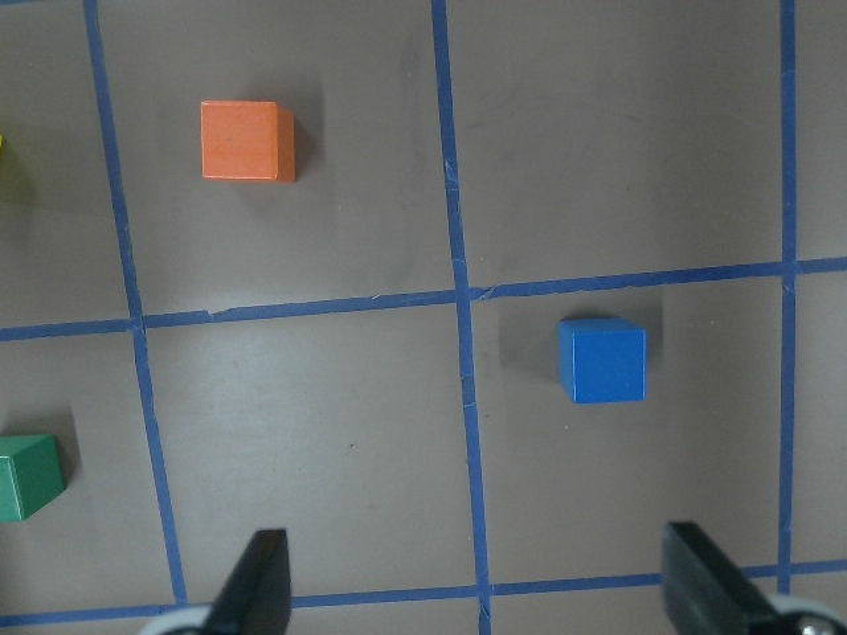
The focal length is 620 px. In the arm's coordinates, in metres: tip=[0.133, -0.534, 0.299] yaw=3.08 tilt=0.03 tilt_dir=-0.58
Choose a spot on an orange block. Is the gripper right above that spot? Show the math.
Orange block: pixel (246, 139)
Spot straight below the gripper: (453, 355)
Gap right in the image ≈ -0.131 m
Gap up in the image ≈ 0.151 m
Image right, in the arm's axes = (cos(yaw), sin(yaw)) = (cos(3.08), sin(3.08)) = (-0.998, 0.062)
Image up, in the arm's axes = (-sin(yaw), cos(yaw)) = (-0.062, -0.998)
Move = gap right × image right + gap up × image up = -0.131 × (-0.998, 0.062) + 0.151 × (-0.062, -0.998) = (0.121, -0.159) m
New position = tip + move = (0.133, -0.534) + (0.121, -0.159) = (0.254, -0.693) m
Distance to move = √(0.121² + (-0.159)²) = 0.200 m
Lined up (within 0.02 m)? 0.200 ≥ 0.02, so no
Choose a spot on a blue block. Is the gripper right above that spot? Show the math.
Blue block: pixel (602, 360)
Spot straight below the gripper: (453, 355)
Gap right in the image ≈ 0.098 m
Gap up in the image ≈ 0.002 m
Image right, in the arm's axes = (cos(yaw), sin(yaw)) = (cos(3.08), sin(3.08)) = (-0.998, 0.062)
Image up, in the arm's axes = (-sin(yaw), cos(yaw)) = (-0.062, -0.998)
Move = gap right × image right + gap up × image up = 0.098 × (-0.998, 0.062) + 0.002 × (-0.062, -0.998) = (-0.098, 0.004) m
New position = tip + move = (0.133, -0.534) + (-0.098, 0.004) = (0.035, -0.530) m
Distance to move = √((-0.098)² + 0.004²) = 0.098 m
Lined up (within 0.02 m)? 0.098 ≥ 0.02, so no
